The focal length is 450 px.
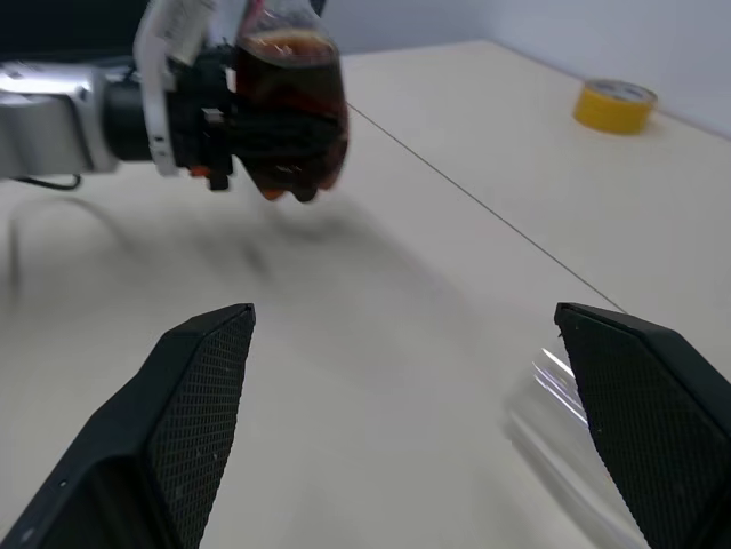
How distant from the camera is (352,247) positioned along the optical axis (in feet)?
1.159

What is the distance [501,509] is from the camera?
8.34 inches

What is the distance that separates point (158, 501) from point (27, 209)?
16.18 inches

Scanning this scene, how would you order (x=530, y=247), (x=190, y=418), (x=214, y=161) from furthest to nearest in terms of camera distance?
(x=530, y=247)
(x=214, y=161)
(x=190, y=418)

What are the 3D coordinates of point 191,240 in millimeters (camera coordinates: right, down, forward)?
(-129, -28, 349)

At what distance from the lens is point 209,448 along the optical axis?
0.074 m

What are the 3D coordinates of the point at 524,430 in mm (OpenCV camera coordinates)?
(91, 84, 243)

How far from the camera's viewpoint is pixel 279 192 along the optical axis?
32.3 centimetres

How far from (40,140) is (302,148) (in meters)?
0.154

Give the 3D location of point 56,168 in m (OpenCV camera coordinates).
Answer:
(-0.188, -0.067, 0.277)

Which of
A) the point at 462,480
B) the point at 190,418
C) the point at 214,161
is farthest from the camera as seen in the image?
the point at 214,161

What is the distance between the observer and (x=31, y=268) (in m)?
0.320

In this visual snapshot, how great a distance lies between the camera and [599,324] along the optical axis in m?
0.086

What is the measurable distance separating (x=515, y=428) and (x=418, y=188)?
25.3 cm

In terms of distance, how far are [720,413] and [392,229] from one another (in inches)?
12.67

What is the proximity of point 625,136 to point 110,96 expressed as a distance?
571mm

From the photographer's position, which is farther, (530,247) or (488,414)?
(530,247)

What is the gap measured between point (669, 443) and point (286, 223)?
33.2 cm

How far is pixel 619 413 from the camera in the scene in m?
0.079

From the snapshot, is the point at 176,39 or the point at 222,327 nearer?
the point at 222,327

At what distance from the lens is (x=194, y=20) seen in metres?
0.241

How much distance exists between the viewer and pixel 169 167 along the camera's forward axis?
0.283m

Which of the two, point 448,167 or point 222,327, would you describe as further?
point 448,167
